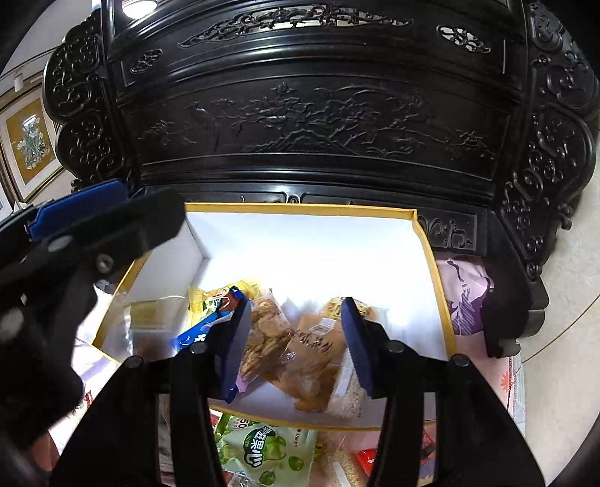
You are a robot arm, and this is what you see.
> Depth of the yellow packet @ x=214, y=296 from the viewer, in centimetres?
~27.3 cm
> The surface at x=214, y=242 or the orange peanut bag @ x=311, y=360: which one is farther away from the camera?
the surface at x=214, y=242
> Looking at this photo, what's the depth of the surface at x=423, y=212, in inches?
~11.4 in
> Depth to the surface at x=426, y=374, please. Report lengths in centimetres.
~6.6 cm
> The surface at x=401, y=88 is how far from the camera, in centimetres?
~19.9 cm
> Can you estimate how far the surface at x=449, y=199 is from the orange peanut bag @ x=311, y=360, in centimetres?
~28.2 cm
